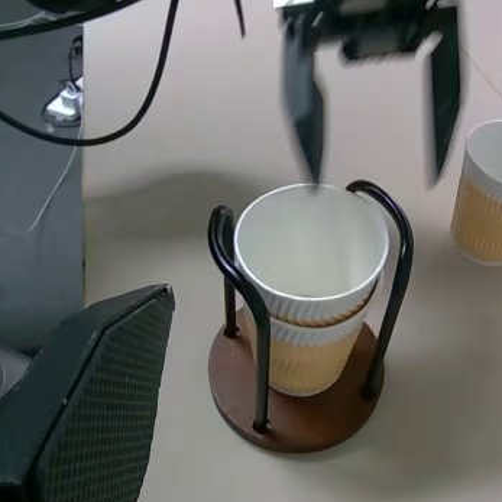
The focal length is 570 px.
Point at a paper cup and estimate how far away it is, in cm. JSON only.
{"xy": [311, 243], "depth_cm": 29.5}
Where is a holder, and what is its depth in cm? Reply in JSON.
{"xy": [304, 424], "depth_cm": 31.8}
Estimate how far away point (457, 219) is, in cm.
41.1
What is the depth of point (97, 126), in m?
0.48
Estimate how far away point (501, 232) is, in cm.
38.8
